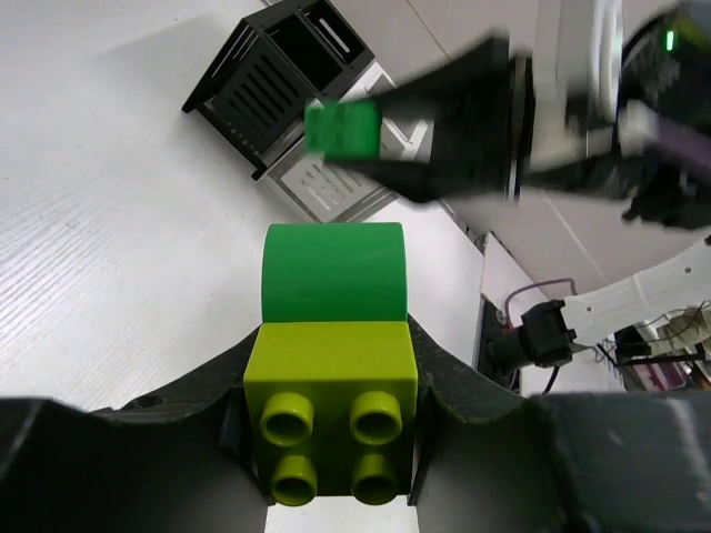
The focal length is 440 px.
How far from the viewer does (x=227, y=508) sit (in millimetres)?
78

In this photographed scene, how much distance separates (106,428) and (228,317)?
37.2 centimetres

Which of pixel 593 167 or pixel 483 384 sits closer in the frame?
pixel 483 384

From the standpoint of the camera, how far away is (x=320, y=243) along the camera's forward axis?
3.83 inches

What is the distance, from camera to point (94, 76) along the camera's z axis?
404 mm

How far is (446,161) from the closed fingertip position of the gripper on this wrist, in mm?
141

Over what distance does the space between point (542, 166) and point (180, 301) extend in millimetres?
300

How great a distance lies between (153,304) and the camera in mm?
356

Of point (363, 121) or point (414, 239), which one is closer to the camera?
point (363, 121)

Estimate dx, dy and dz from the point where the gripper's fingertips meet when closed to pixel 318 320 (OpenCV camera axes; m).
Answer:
(-0.003, -0.006, -0.055)

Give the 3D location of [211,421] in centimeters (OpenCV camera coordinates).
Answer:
(-2.4, 2.4, 7.0)

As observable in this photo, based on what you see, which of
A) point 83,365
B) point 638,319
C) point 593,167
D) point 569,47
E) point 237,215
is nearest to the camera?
point 569,47

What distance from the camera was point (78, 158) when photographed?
1.184ft

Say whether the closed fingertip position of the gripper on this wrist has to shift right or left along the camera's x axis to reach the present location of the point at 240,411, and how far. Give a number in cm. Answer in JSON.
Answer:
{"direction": "left", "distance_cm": 1.7}

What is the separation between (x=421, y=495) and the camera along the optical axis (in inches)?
3.60

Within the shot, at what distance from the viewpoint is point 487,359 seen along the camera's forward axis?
0.680 m

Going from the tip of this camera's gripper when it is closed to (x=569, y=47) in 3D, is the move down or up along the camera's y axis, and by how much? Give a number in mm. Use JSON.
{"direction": "up", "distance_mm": 110}

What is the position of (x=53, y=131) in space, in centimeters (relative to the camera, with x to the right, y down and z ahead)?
(-25.2, -11.7, 35.6)

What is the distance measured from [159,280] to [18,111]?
0.560ft

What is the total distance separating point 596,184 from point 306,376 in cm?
25.3

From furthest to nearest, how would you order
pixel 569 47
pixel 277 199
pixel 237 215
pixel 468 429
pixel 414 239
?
pixel 414 239 → pixel 277 199 → pixel 237 215 → pixel 569 47 → pixel 468 429

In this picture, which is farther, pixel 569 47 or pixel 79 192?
pixel 79 192

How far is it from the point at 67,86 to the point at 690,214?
19.88 inches

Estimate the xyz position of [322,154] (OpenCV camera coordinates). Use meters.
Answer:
(-0.024, -0.080, 0.294)

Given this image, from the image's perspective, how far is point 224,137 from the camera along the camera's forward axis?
0.490m

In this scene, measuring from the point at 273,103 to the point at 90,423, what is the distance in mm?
445

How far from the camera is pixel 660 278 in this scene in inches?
20.30
